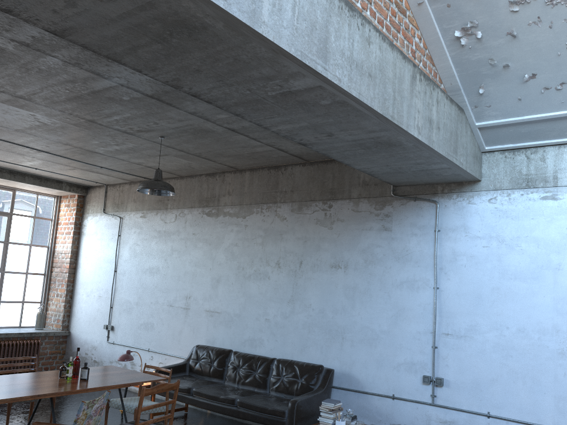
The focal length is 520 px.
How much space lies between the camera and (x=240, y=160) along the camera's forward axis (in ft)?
26.0

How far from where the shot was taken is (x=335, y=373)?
22.8ft

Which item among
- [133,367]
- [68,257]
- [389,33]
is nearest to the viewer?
[389,33]

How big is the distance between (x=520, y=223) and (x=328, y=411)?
9.94ft

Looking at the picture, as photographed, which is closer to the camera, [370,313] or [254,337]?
[370,313]

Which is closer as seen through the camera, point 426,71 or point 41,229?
point 426,71

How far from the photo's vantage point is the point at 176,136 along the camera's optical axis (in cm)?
686

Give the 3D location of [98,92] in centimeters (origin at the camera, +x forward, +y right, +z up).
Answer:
(539, -192, 124)

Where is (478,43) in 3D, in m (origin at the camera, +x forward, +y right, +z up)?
(5.01, 1.87, 1.63)

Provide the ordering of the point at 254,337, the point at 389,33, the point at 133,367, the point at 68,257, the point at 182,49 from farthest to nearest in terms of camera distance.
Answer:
the point at 68,257, the point at 133,367, the point at 254,337, the point at 389,33, the point at 182,49

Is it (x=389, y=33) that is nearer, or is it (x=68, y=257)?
(x=389, y=33)

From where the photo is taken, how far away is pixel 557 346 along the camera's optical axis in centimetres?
545

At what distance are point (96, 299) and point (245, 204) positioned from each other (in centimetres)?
418

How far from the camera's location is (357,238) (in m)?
7.06

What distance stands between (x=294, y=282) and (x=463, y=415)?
9.24ft

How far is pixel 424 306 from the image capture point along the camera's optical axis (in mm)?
6363

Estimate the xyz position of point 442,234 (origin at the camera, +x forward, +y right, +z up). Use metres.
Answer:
(6.36, 1.95, -0.27)

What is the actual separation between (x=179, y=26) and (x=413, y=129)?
2.44 meters

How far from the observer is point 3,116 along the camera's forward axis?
21.1 feet

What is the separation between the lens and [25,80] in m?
5.17

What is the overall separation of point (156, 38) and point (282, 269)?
200 inches

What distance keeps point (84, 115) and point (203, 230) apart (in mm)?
3228

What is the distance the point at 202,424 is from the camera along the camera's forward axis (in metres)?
7.44
